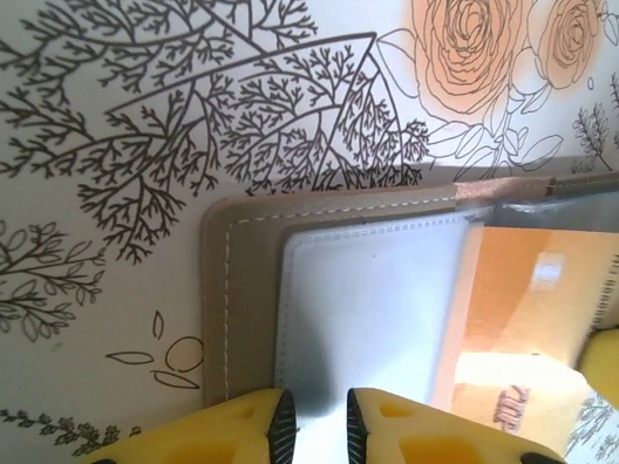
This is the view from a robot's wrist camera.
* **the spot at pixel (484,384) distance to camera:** 12 cm
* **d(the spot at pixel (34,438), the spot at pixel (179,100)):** 6 cm
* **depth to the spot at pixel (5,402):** 7 cm
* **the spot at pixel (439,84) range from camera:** 10 cm
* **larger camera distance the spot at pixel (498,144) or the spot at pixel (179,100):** the spot at pixel (498,144)
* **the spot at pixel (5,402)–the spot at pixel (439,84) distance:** 10 cm
